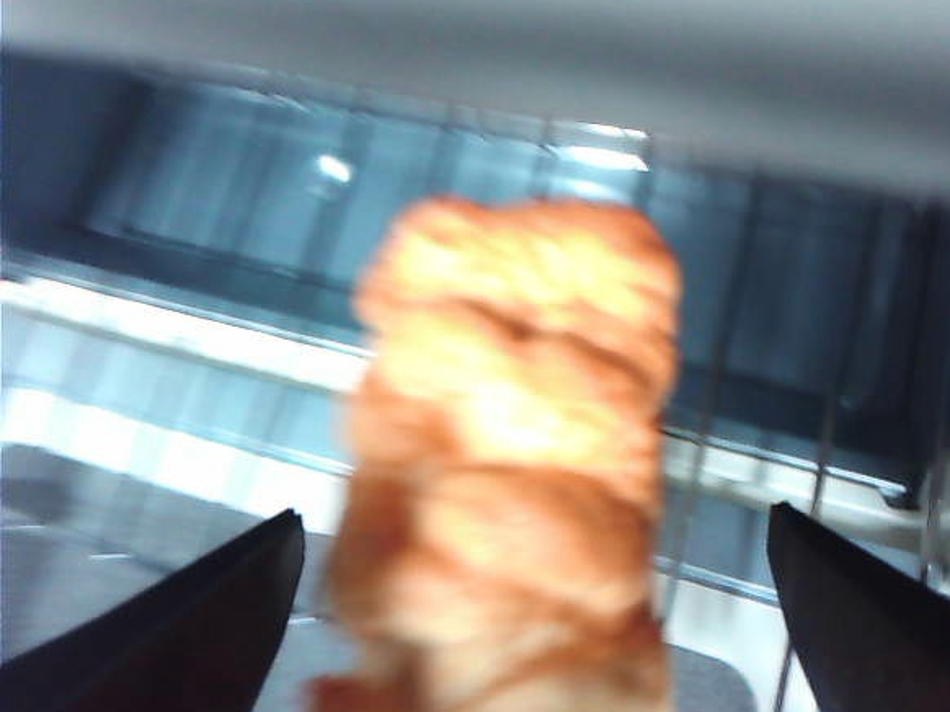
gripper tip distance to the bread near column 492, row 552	0.017 meters
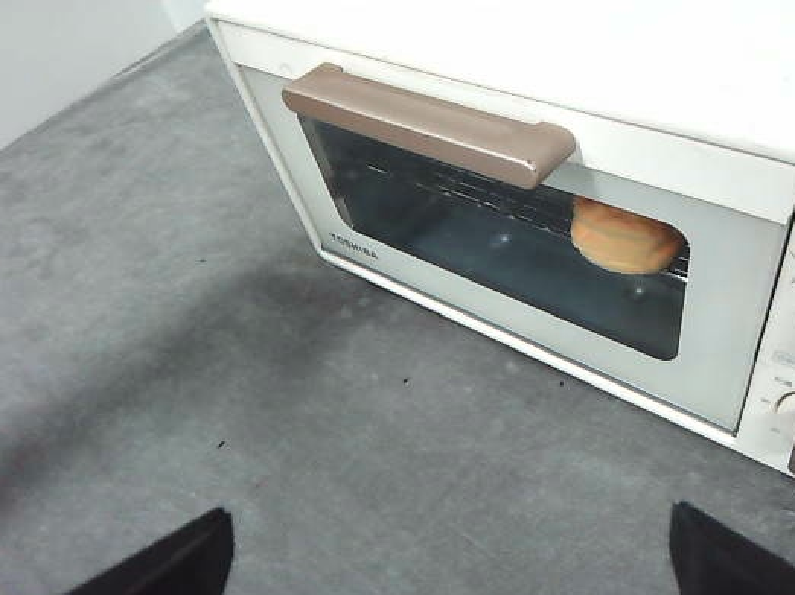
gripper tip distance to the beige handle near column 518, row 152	0.169 meters
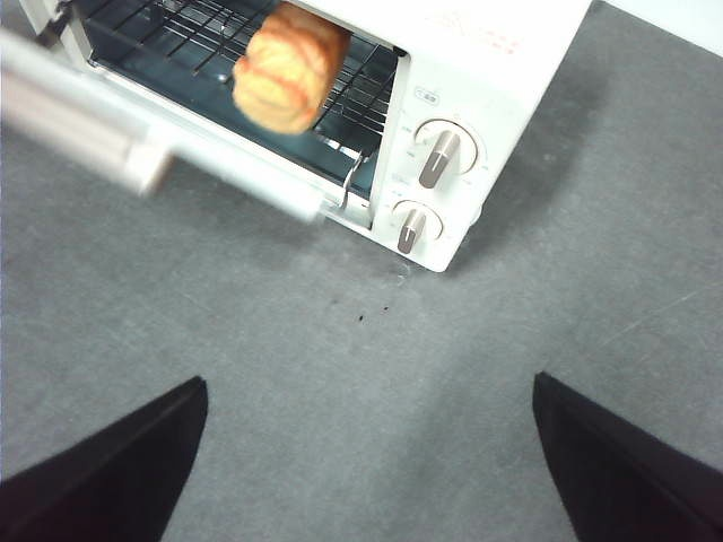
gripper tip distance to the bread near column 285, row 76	0.241 meters
